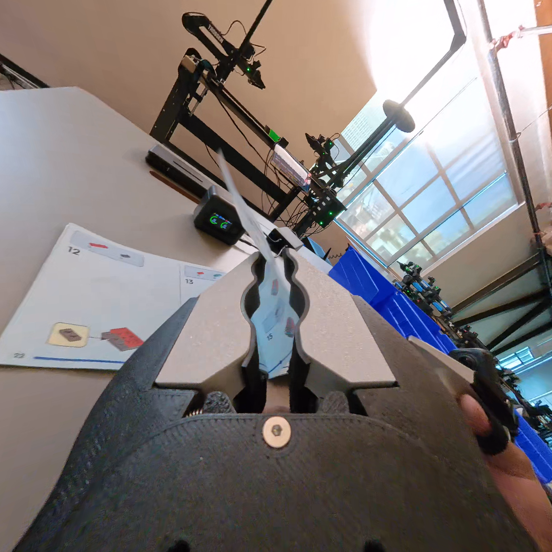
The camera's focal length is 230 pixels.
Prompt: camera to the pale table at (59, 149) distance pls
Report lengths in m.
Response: 0.258 m

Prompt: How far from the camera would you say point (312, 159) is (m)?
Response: 2.533 m

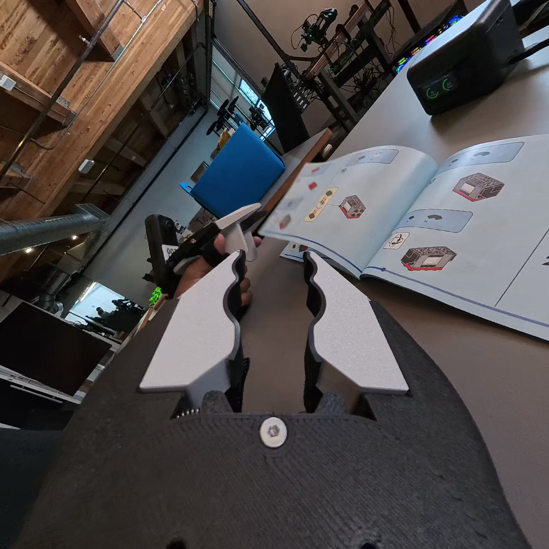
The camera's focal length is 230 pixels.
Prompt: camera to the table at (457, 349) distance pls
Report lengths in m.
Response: 0.119 m

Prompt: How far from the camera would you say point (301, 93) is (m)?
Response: 2.223 m

